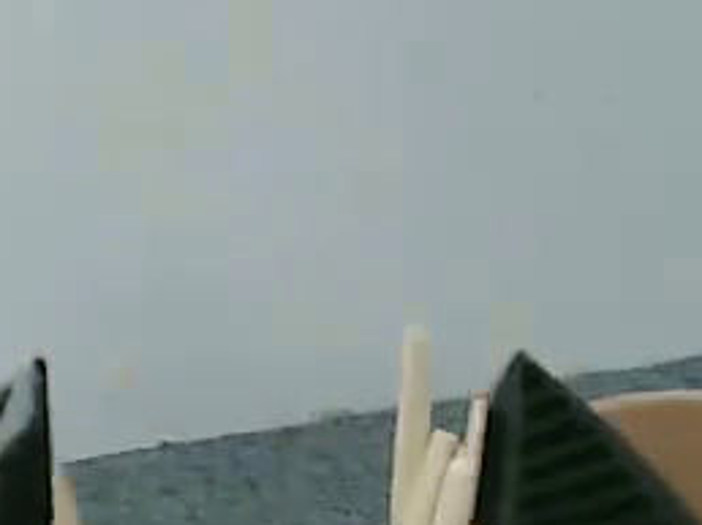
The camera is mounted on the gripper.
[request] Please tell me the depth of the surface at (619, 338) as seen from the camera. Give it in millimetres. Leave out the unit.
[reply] 562
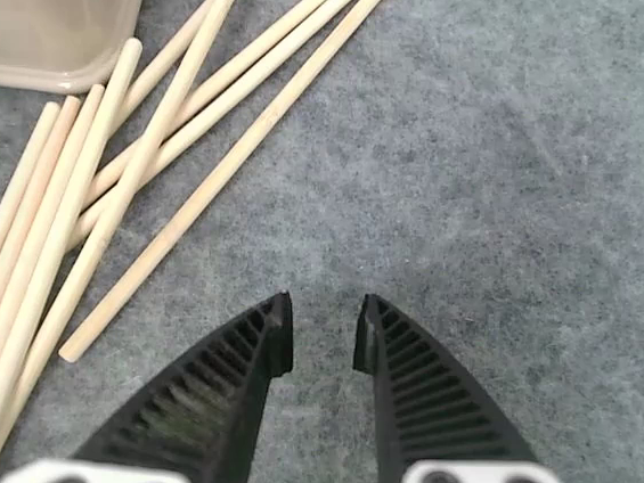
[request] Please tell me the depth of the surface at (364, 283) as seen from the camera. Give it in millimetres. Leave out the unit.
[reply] 165
